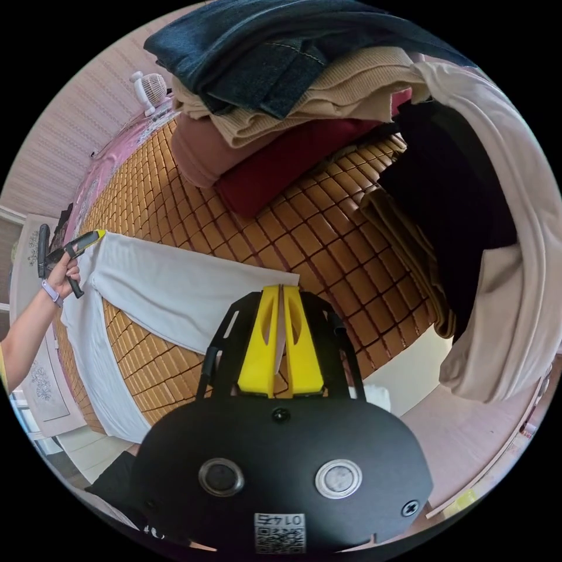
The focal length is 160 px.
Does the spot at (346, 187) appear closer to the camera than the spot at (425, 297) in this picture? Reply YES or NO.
NO
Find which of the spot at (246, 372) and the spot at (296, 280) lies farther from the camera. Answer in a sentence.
Seen from the camera, of the spot at (246, 372) and the spot at (296, 280) the further one is the spot at (296, 280).
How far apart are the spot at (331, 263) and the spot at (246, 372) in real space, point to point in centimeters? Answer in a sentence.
The spot at (246, 372) lies at a distance from the spot at (331, 263) of about 17.2 cm.
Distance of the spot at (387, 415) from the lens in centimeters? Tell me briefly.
The spot at (387, 415) is at a depth of 4.0 cm.
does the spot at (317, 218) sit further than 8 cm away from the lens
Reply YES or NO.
YES
